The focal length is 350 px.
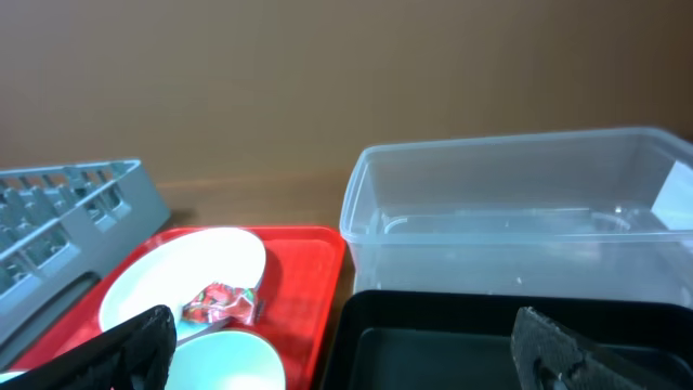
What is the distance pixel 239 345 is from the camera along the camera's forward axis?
287 millimetres

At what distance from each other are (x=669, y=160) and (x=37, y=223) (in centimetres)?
84.9

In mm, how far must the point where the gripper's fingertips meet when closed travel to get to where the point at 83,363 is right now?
57

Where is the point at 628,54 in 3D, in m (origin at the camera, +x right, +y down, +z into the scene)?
(0.408, -0.200, 0.497)

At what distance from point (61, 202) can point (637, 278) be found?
76.0cm

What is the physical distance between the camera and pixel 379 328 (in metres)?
0.325

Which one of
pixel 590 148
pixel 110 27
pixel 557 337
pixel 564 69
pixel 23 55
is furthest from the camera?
pixel 23 55

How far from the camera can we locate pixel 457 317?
11.89 inches

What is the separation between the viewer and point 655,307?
0.257 metres

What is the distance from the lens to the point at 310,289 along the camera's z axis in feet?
1.258

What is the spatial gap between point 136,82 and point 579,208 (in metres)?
0.704

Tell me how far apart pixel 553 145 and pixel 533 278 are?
0.597 ft

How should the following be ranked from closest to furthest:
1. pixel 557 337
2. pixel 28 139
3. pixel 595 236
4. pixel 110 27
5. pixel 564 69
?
pixel 557 337 → pixel 595 236 → pixel 564 69 → pixel 110 27 → pixel 28 139

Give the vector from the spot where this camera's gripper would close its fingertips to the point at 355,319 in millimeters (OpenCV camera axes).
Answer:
(12, 77, 220)

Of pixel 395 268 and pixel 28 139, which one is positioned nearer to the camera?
pixel 395 268

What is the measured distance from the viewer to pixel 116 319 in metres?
0.373

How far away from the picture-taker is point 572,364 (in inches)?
2.78

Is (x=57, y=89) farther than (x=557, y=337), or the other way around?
(x=57, y=89)

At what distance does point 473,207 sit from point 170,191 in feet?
1.776

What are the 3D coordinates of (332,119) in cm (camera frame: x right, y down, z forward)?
(-1.7, -12.8, 60.2)

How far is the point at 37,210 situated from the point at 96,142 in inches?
6.95

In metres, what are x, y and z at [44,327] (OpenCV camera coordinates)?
(-0.328, 0.147, 0.383)

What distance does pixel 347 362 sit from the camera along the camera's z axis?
29.1cm

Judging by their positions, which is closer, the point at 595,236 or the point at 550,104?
the point at 595,236

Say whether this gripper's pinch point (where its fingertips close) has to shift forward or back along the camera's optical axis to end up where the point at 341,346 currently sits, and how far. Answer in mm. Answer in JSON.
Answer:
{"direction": "forward", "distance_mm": 191}

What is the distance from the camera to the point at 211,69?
1.912 feet

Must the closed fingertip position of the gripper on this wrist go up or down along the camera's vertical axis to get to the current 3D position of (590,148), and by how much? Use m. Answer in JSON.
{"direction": "up", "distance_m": 0.084}
